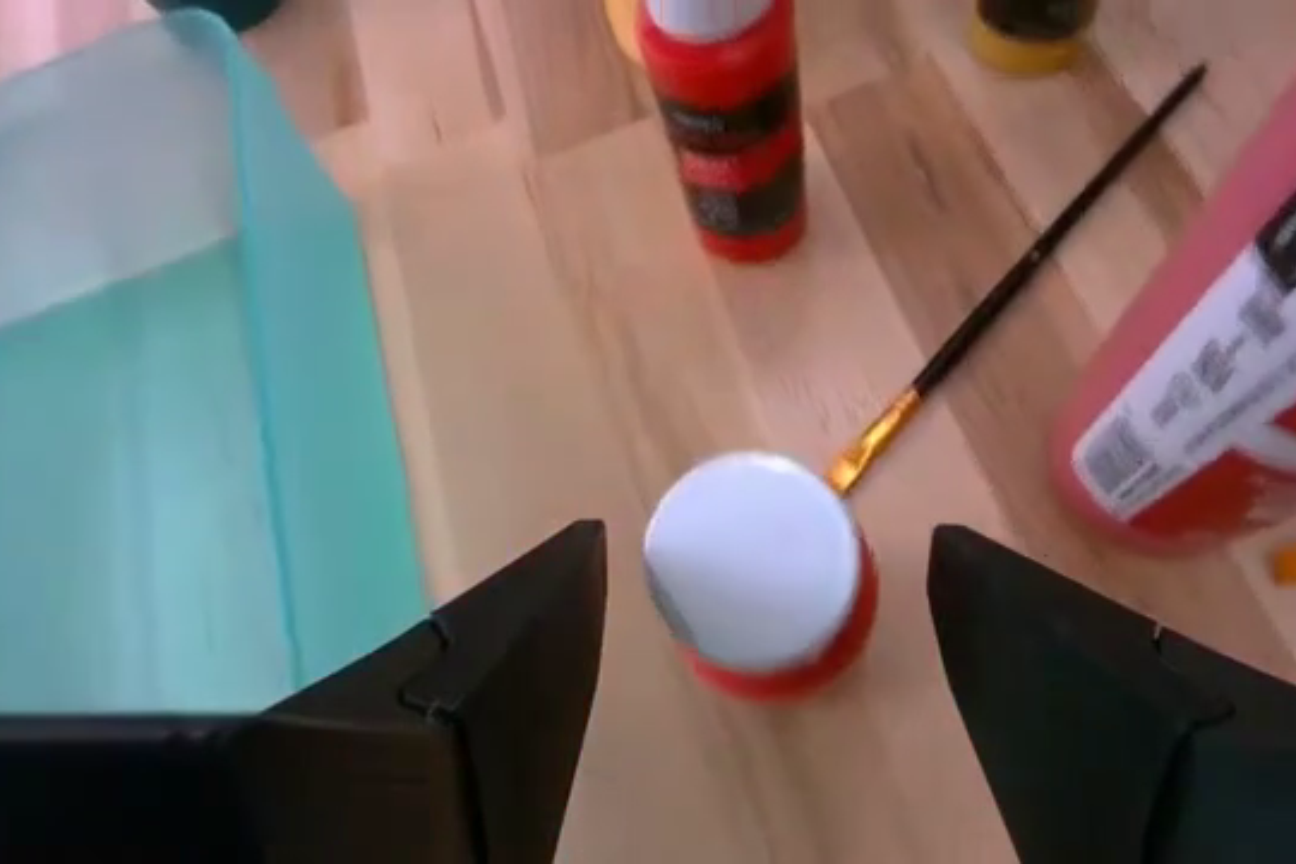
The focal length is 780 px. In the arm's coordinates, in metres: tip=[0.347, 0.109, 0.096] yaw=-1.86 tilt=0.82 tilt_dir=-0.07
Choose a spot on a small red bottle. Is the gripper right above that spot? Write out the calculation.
Small red bottle: at (759, 577)
Where the gripper would land: (775, 573)
Gap right in the picture ≈ 0.000 m
Gap up in the picture ≈ -0.005 m
Picture right, in the arm's axes = (cos(yaw), sin(yaw)) = (cos(-1.86), sin(-1.86)) = (-0.285, -0.958)
Picture up, in the arm's axes = (-sin(yaw), cos(yaw)) = (0.958, -0.285)
Move = gap right · picture right + gap up · picture up = 0.000 · (-0.285, -0.958) + (-0.005) · (0.958, -0.285) = (-0.005, 0.001) m
Target = tip + move = (0.347, 0.109) + (-0.005, 0.001) = (0.342, 0.110) m
Distance to move = √((-0.005)² + 0.001²) = 0.005 m
Lined up (within 0.02 m)? 0.005 < 0.02, so yes
